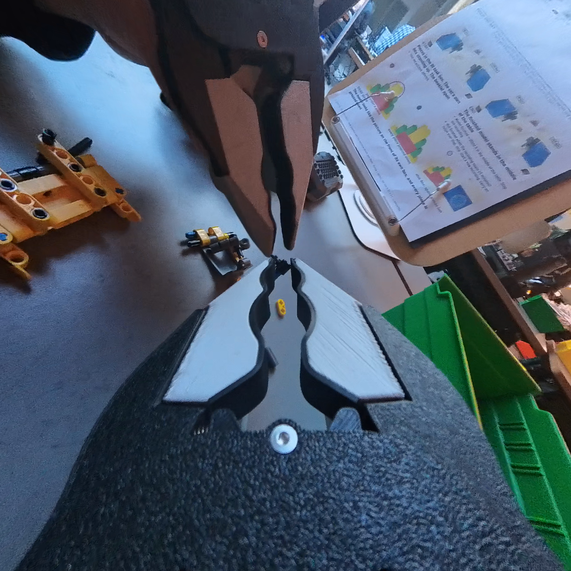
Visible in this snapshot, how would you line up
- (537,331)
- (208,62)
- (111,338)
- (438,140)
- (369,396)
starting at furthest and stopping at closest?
(537,331) > (438,140) > (111,338) > (208,62) > (369,396)

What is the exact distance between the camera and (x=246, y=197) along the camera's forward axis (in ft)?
0.460

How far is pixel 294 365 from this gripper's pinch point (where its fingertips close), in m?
0.100

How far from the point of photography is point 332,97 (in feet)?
1.296

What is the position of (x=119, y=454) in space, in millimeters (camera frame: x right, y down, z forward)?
(-36, 37, 52)

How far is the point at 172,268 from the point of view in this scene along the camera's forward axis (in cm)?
17.7

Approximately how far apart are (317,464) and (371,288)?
0.342 metres

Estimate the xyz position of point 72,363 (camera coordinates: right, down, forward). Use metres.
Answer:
(-0.107, 0.039, 0.120)

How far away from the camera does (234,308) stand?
0.313 feet

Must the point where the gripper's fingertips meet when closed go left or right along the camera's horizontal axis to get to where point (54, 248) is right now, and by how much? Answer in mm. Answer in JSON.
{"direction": "left", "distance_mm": 131}

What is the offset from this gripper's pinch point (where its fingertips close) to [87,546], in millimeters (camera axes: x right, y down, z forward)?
(-31, 55, -115)

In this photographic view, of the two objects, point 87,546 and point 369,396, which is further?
point 369,396

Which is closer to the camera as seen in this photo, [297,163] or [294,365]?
[297,163]

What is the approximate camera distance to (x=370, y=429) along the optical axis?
0.197ft

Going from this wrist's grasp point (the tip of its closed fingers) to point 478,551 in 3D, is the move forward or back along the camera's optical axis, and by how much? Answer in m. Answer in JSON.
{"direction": "back", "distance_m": 0.115}

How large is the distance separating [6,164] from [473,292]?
1823 mm

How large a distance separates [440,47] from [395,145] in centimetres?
15.4

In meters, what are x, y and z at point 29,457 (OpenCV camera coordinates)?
(-0.106, 0.071, 0.099)

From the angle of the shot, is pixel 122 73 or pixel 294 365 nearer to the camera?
pixel 294 365

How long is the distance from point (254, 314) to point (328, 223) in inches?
12.19

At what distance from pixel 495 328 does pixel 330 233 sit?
172.4 centimetres

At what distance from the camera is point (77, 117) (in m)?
0.182

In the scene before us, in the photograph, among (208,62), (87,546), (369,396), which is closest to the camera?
(87,546)

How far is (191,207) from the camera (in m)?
0.213

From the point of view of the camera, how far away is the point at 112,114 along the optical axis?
0.204m

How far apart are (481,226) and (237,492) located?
0.397 meters

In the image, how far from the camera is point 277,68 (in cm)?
13.0
